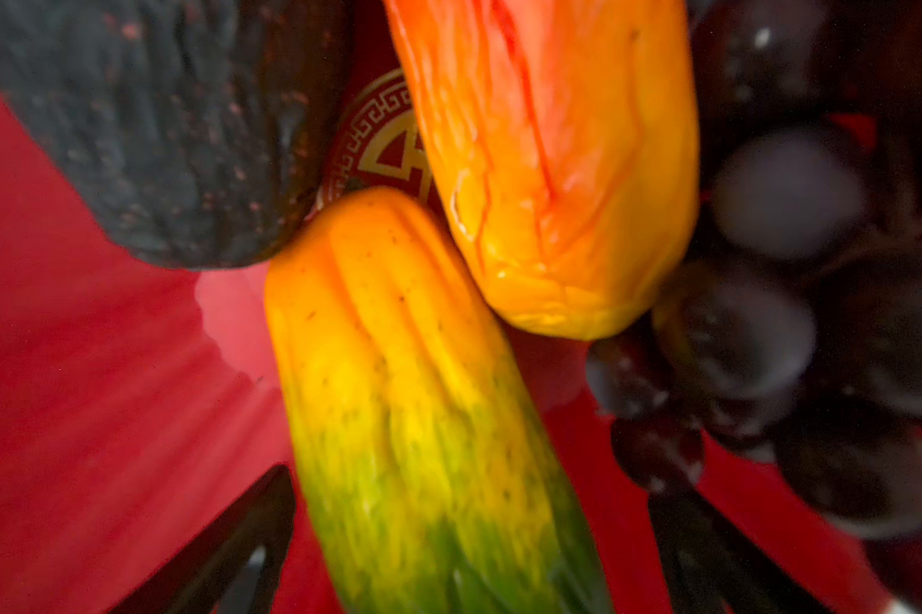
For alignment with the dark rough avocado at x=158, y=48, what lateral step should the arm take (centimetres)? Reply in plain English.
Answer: 3.5 cm left to line up with the dark rough avocado at x=158, y=48.
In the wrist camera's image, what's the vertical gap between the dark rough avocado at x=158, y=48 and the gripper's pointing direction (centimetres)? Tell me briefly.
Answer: Target offset 8.9 cm up.
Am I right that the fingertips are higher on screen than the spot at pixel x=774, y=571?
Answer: Yes.
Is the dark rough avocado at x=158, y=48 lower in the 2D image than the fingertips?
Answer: No.
